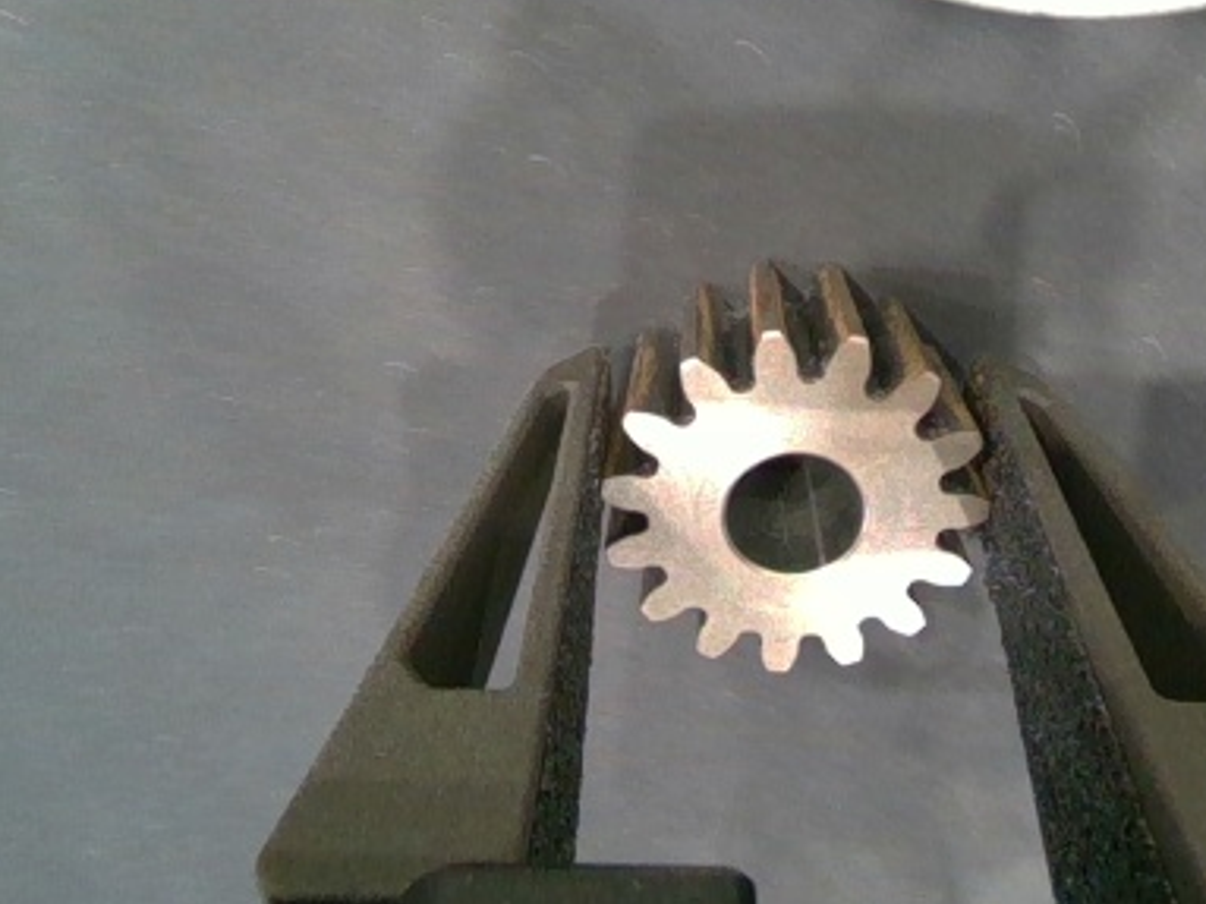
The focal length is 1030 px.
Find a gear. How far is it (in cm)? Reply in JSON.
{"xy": [870, 445], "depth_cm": 11.2}
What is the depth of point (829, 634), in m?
0.124
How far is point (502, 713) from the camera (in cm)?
7.5
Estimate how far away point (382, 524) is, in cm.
14.0
